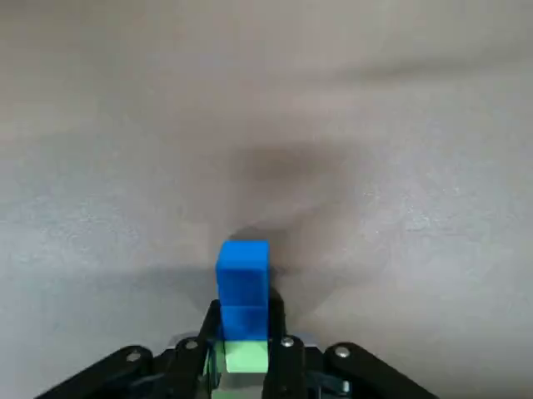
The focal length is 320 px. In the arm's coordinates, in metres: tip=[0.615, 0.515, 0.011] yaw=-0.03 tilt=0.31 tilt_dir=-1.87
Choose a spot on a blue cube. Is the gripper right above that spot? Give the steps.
Blue cube: at (243, 273)
Spot straight below the gripper: (249, 313)
Gap right in the picture ≈ 0.001 m
Gap up in the picture ≈ 0.038 m
Picture right, in the arm's axes = (cos(yaw), sin(yaw)) = (cos(-0.03), sin(-0.03)) = (1.000, -0.030)
Picture up, in the arm's axes = (-sin(yaw), cos(yaw)) = (0.030, 1.000)
Move = gap right · picture right + gap up · picture up = 0.001 · (1.000, -0.030) + 0.038 · (0.030, 1.000) = (0.002, 0.038) m
Goal = tip + move = (0.615, 0.515) + (0.002, 0.038) = (0.617, 0.553) m
Distance to move = √(0.002² + 0.038²) = 0.038 m
Lined up (within 0.02 m)? 0.038 ≥ 0.02, so no
